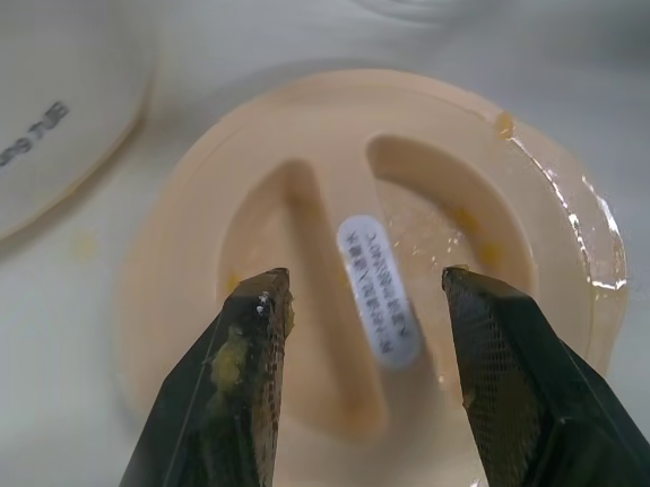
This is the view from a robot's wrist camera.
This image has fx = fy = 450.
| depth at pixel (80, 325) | 5.2 inches |
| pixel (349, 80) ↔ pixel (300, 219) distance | 1.7 inches |
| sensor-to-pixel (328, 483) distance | 3.9 inches |
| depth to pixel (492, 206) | 4.8 inches |
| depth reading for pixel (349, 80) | 5.0 inches |
